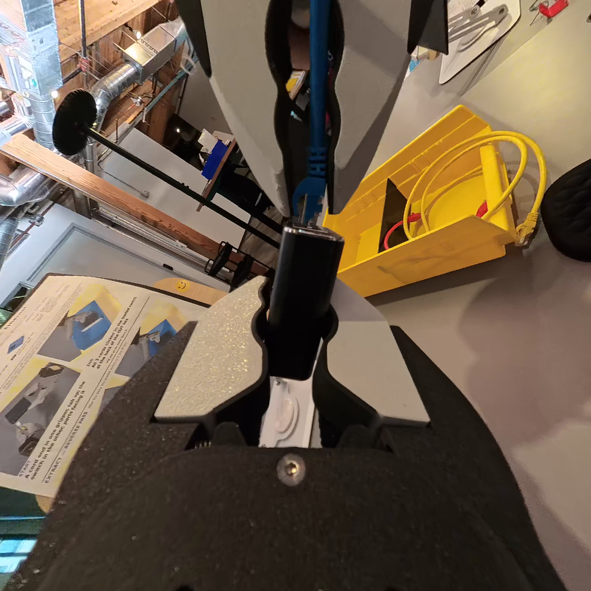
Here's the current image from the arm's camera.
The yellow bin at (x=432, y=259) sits 33 cm from the camera.
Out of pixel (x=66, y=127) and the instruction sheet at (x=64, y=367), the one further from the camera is pixel (x=66, y=127).
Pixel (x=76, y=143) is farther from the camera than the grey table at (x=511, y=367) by 136 cm.
